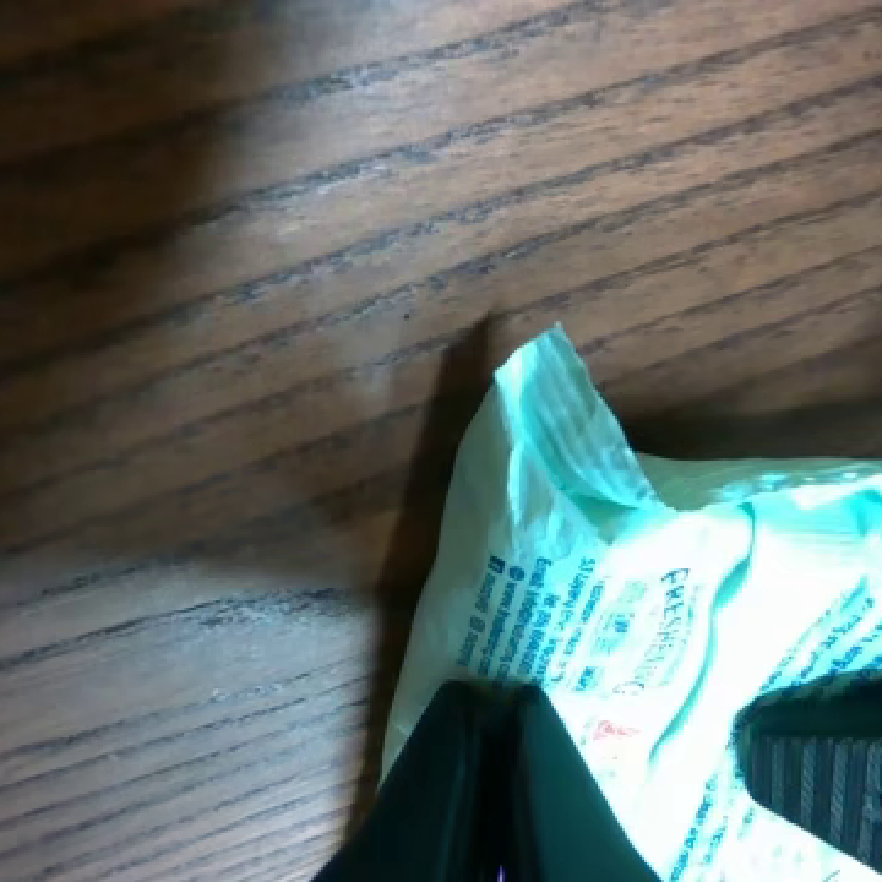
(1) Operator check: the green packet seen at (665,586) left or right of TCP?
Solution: Right.
